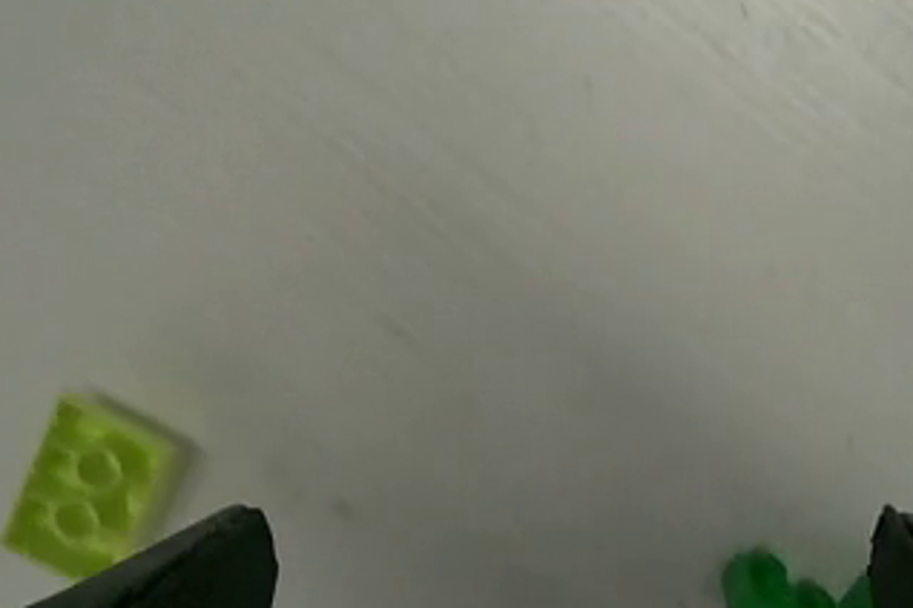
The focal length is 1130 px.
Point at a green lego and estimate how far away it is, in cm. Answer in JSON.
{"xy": [104, 477], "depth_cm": 29.1}
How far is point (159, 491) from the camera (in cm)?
29.8
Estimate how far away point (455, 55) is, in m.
0.280
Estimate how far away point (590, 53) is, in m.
0.279
